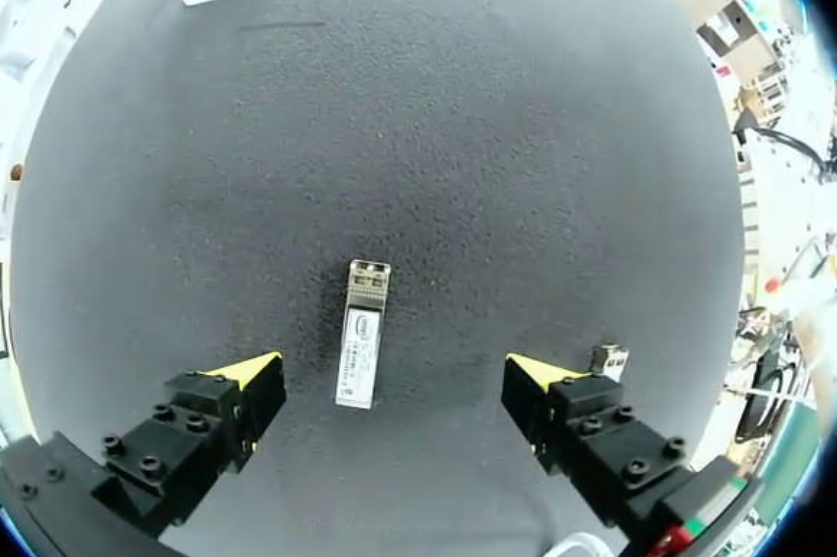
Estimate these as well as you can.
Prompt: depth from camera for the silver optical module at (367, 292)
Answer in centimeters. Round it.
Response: 11 cm.

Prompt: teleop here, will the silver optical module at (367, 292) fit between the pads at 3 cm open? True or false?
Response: True.

